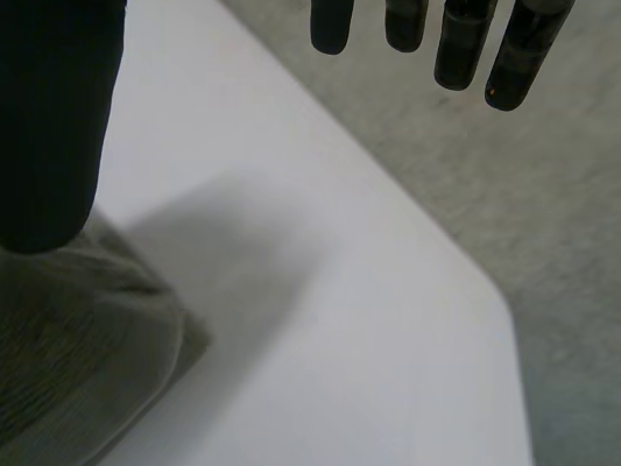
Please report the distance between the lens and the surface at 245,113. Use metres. 0.413 m
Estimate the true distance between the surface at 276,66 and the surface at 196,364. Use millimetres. 418 mm
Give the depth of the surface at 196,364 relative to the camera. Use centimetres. 20.7 cm
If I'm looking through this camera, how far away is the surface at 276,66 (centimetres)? 53.7 cm
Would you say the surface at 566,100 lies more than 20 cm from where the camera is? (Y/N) Y
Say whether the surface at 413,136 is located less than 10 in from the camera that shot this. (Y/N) N
